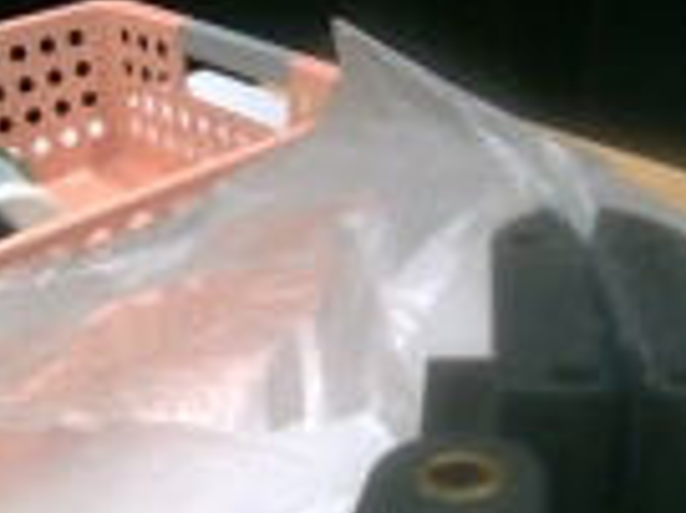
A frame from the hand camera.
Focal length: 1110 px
Farther one, pixel [271, 27] or pixel [160, 33]?
a: pixel [271, 27]
b: pixel [160, 33]
Answer: a: pixel [271, 27]
Farther one, pixel [576, 48] or pixel [632, 469]?
a: pixel [576, 48]
b: pixel [632, 469]
Answer: a: pixel [576, 48]
What distance separates pixel [612, 33] from the camera?
a: 1.64 m
b: 0.84 m
Answer: a: 1.64 m
What's the depth to pixel [353, 7]?
a: 0.75 m
b: 0.53 m
c: 1.52 m
d: 1.07 m
Answer: c: 1.52 m
If I'm looking through this camera, how far away is pixel [536, 17]?
a: 2.44 m
b: 1.60 m
Answer: b: 1.60 m
